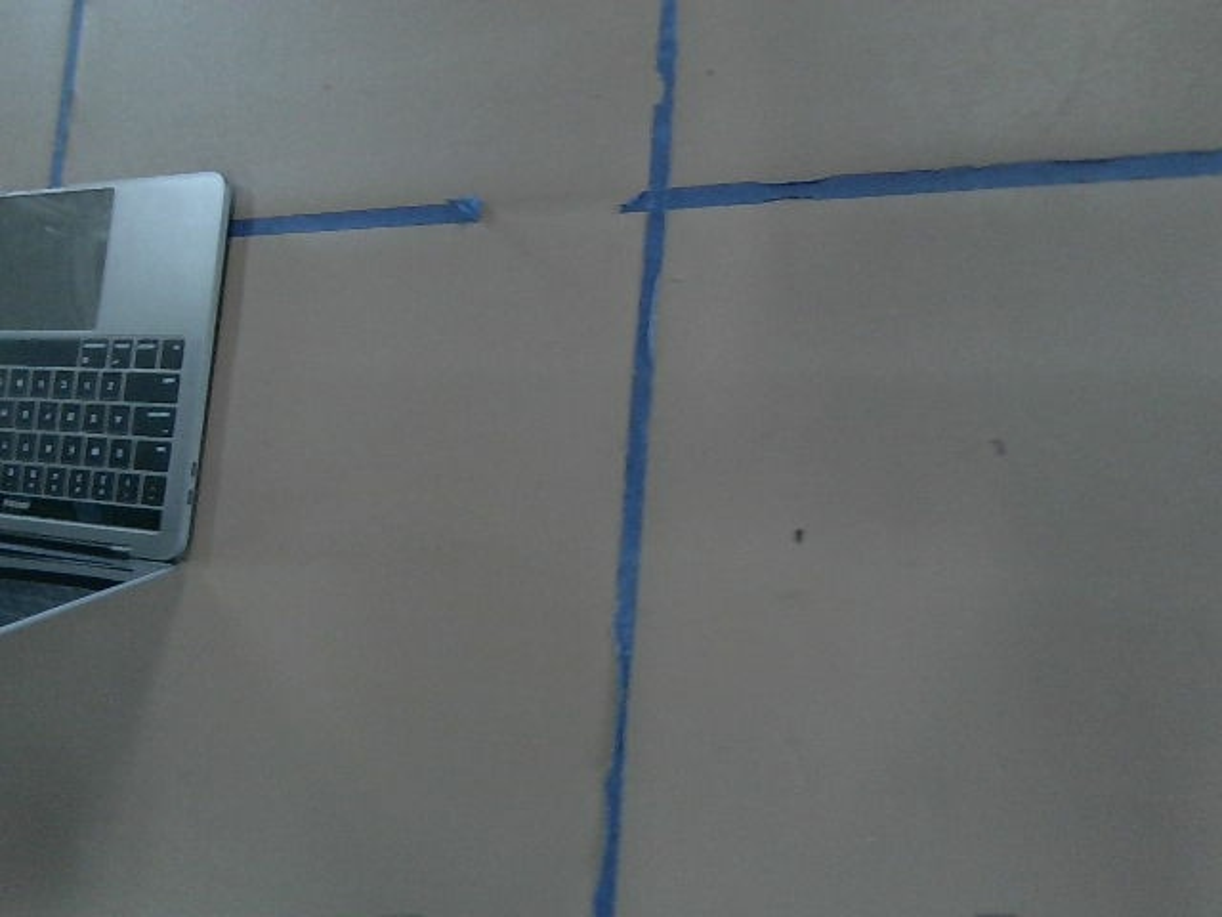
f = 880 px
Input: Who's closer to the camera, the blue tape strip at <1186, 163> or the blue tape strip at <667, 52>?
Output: The blue tape strip at <1186, 163> is the nearer one.
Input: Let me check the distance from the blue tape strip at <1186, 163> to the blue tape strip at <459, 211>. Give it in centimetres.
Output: It comes to 30.6 cm.
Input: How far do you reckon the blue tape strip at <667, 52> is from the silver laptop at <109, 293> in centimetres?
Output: approx 34.0 cm
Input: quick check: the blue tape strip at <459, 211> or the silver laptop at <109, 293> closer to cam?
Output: The blue tape strip is closest.
